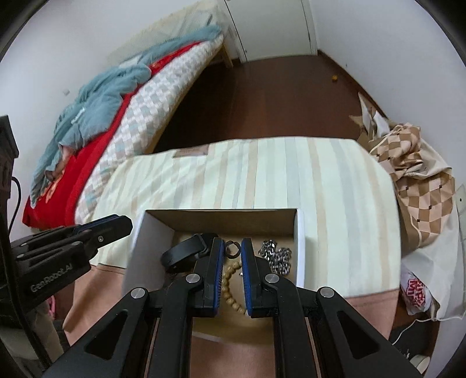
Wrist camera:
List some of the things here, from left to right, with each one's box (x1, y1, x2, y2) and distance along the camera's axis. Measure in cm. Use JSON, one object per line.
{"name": "bed", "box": [23, 1, 232, 229], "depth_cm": 51.5}
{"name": "striped tablecloth", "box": [91, 137, 400, 297], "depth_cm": 19.6}
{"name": "white cardboard box", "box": [122, 209, 305, 343], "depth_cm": 21.1}
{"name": "black smartwatch", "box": [160, 233, 218, 274], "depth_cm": 17.3}
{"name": "beige bead bracelet", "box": [221, 261, 246, 315], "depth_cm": 18.5}
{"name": "silver metal chain", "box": [258, 239, 292, 276], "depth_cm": 18.7}

